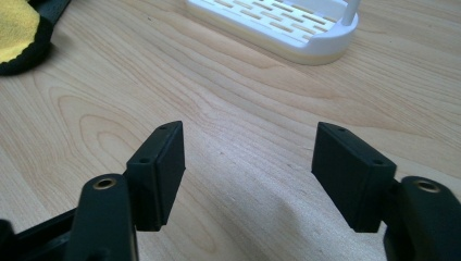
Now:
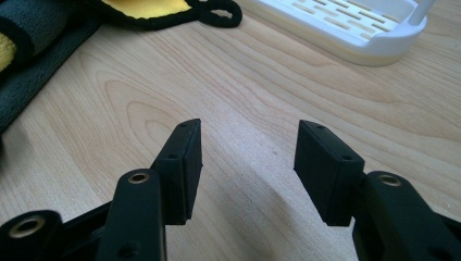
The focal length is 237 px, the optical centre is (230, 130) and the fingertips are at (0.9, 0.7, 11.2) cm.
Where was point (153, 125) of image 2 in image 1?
[105, 137]
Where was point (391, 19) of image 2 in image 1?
[331, 20]
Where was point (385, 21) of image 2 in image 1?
[326, 22]
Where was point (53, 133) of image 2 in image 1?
[3, 152]
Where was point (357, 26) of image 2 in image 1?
[299, 29]
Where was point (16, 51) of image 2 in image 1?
out of view
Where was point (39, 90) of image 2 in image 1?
out of view
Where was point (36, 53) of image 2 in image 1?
out of view
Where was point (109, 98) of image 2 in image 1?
[62, 113]
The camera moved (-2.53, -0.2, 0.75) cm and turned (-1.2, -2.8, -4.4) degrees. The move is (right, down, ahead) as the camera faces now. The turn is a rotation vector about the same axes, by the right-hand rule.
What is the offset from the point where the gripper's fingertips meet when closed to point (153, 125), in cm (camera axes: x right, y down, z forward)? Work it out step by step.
Match in image 1: (105, 137)
Lens distortion: small
With the camera's turn undone = (105, 137) rotated by (1.2, 2.8, 4.4) degrees = (119, 123)
Shift in x = 119 - 153 = -34 px
Pixels from centre = 119 - 230 = -111 px
Depth = (focal length × move right - pixels from centre × move ahead) / shift = (237 × (-2.53) - (-111) × 0.75) / (-34) = (-599.61 - (-83.25)) / (-34) = -516.36 / (-34) = 15.2 cm
Right of the camera = (x - centre x) × depth / focal length = (153 - 230) × 15.2 / 237 = -4.9 cm
Down from the camera = (y - centre y) × depth / focal length = (125 - 130) × 15.2 / 237 = -0.3 cm
Offset = (right, down, depth) - fingertips = (-4.9, -0.3, 15.2) - (0.9, 0.7, 11.2) = (-5.8, -1.0, 4.0) cm
If I closed now, would that point be between the fingertips? no
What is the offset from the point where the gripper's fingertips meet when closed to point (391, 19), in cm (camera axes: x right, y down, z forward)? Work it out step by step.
Match in image 1: (331, 20)
Lens distortion: small
With the camera's turn undone = (331, 20) rotated by (1.2, 2.8, 4.4) degrees = (355, 20)
Shift in x = 355 - 391 = -36 px
Pixels from centre = 355 - 230 = 125 px
Depth = (focal length × move right - pixels from centre × move ahead) / shift = (237 × (-2.53) - 125 × 0.75) / (-36) = (-599.61 - 93.75) / (-36) = -693.36 / (-36) = 19.3 cm
Right of the camera ≈ 13.3 cm
Down from the camera ≈ -9.2 cm
Offset = (right, down, depth) - fingertips = (13.3, -9.2, 19.3) - (0.9, 0.7, 11.2) = (12.4, -9.9, 8.1) cm
If I closed now, would that point be between the fingertips? no
